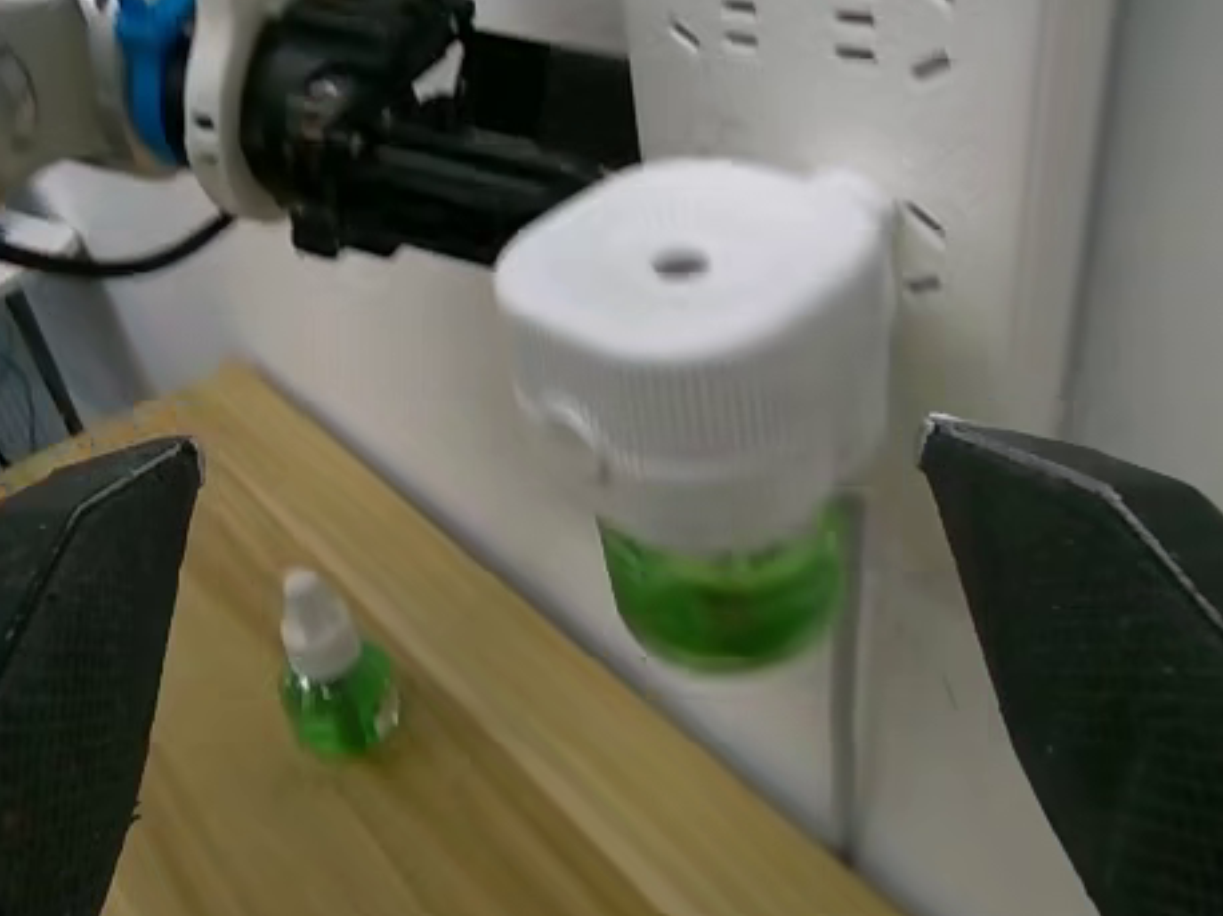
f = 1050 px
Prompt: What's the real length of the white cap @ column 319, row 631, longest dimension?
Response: About 44 mm

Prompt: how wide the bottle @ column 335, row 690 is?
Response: About 40 mm

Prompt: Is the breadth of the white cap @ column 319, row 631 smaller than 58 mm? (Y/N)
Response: Y

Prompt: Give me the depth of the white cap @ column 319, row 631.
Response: About 376 mm

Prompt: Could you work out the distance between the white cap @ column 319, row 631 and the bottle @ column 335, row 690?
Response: About 27 mm

